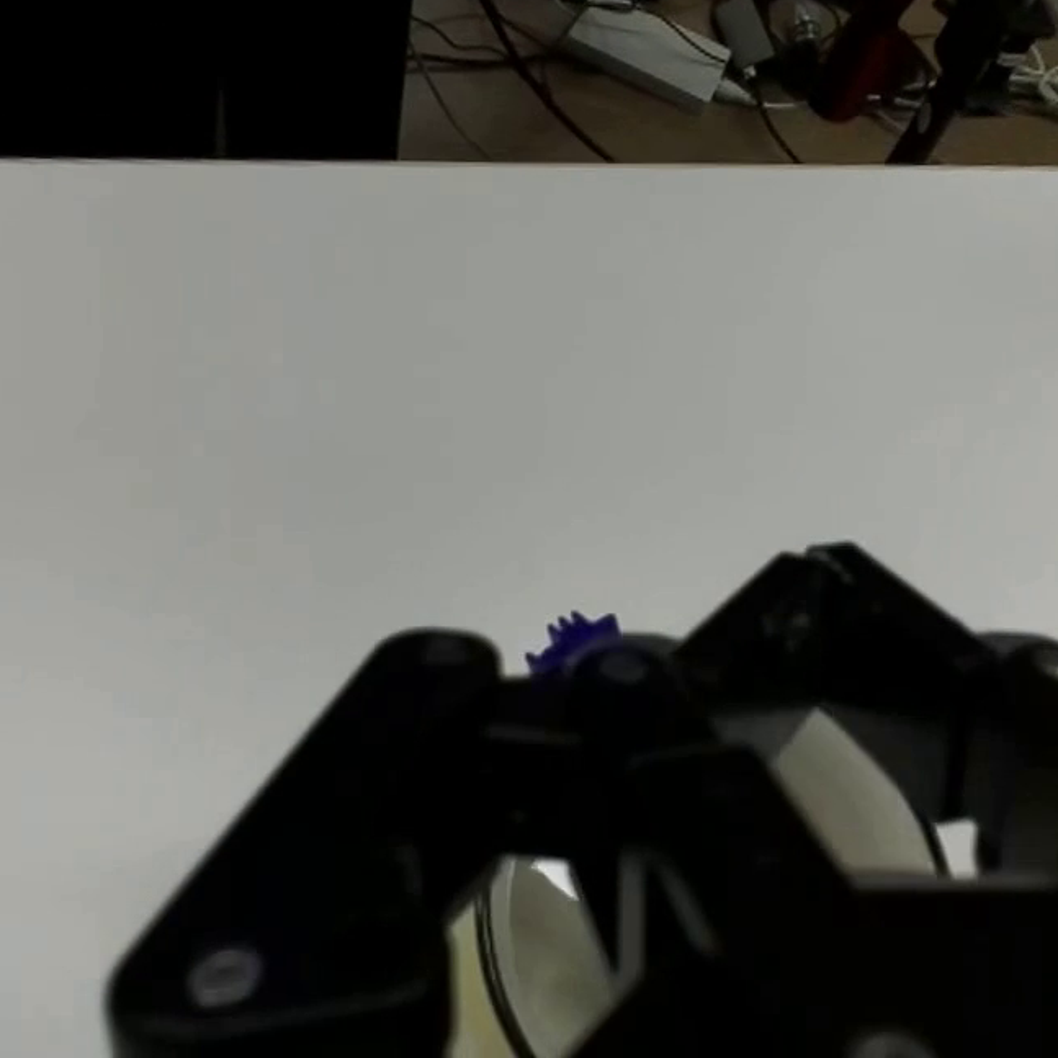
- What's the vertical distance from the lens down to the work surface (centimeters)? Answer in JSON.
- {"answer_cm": 31.4}
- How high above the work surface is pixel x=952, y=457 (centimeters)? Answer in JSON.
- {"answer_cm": 0.0}
